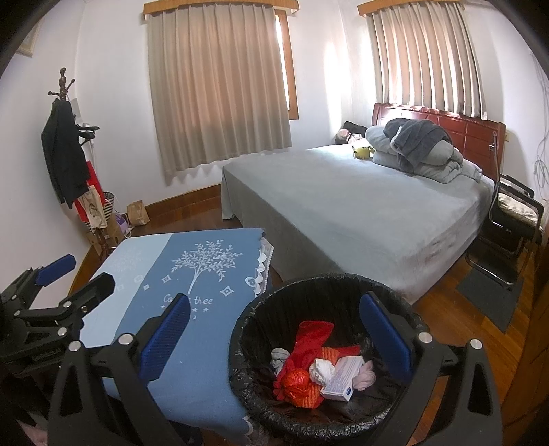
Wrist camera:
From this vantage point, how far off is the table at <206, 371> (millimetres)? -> 290 mm
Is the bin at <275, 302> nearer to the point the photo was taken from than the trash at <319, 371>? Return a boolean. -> false
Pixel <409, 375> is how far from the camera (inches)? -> 2.4 in
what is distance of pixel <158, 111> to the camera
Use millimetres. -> 1649 mm
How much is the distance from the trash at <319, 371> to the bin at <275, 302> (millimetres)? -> 168 mm
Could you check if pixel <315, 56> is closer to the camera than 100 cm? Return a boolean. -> false
